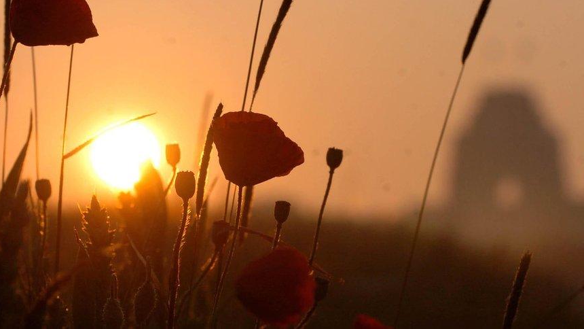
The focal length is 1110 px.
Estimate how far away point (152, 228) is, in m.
0.827
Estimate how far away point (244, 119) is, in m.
0.737
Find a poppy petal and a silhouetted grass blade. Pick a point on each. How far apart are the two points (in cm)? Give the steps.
Poppy petal: at (253, 148), depth ≈ 73.7 cm
Silhouetted grass blade: at (10, 183), depth ≈ 75.1 cm
Difference in the image plane ≈ 16.6 cm
Depth difference = 75.1 − 73.7 = 1.4 cm
Distance = √(difference in the image plane² + depth difference²) = √(16.6² + 1.4²) = 16.7 cm
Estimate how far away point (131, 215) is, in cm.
85.7
